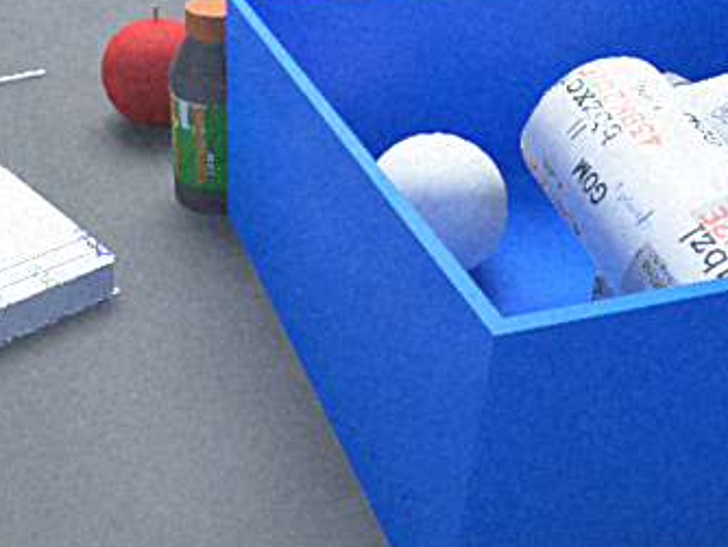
Straight-line distance, the ball located at (x=452, y=192) to pixel (x=214, y=131) (millimetres)?
=> 130 mm.
Can you tell me which is farther away, pixel (x=522, y=190) or the ball located at (x=452, y=192)?
=> Pixel (x=522, y=190).
Let me know the depth of pixel (x=284, y=5). (Unit: millimetres)
=> 427 mm.
Distance, pixel (x=552, y=214) to pixel (x=330, y=332) (millimetres)?
=> 199 mm.
